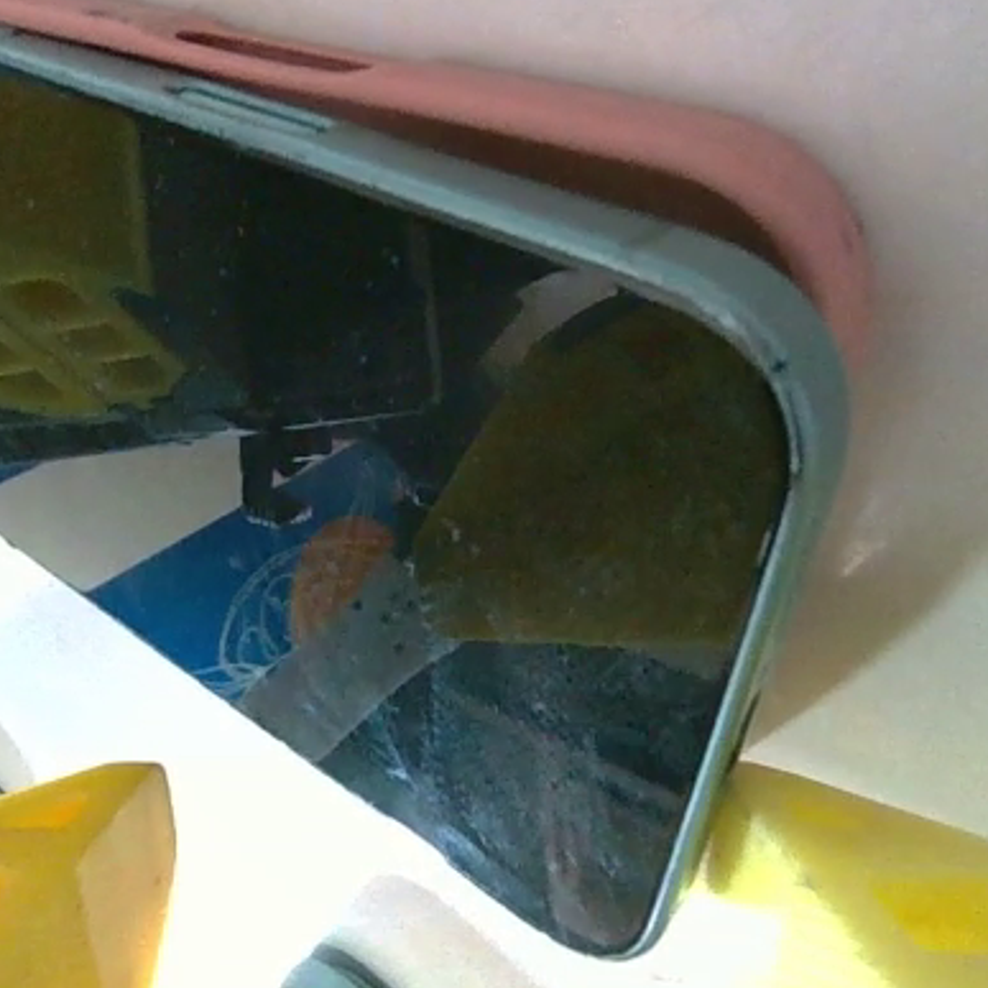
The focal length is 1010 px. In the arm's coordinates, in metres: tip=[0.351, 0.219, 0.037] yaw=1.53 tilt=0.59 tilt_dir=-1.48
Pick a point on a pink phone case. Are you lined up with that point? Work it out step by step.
Pink phone case: at (629, 139)
Where the gripper would land: (464, 774)
Gap right in the picture ~ 0.006 m
Gap up in the picture ~ 0.060 m
Picture right, in the arm's axes = (cos(yaw), sin(yaw)) = (cos(1.53), sin(1.53)) = (0.041, 0.999)
Picture up, in the arm's axes = (-sin(yaw), cos(yaw)) = (-0.999, 0.041)
Move = gap right * picture right + gap up * picture up = 0.006 * (0.041, 0.999) + 0.060 * (-0.999, 0.041) = (-0.060, 0.008) m
Target = tip + move = (0.351, 0.219) + (-0.060, 0.008) = (0.291, 0.227) m
Distance to move = sqrt((-0.060)**2 + 0.008**2) = 0.061 m
Lined up (within 0.02 m)? 0.061 >= 0.02, so no
